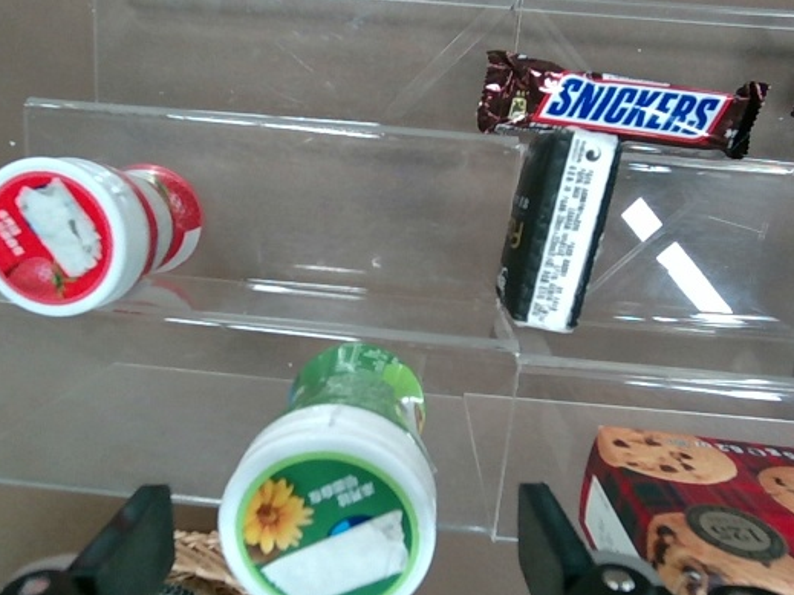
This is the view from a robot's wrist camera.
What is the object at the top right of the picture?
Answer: A Snickers chocolate bar
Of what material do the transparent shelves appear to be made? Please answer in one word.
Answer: Plastic
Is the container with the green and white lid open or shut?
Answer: It is shut
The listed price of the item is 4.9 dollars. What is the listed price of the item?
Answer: The listed price of the item is 4.9 dollars.
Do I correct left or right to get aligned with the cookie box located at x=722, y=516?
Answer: Right
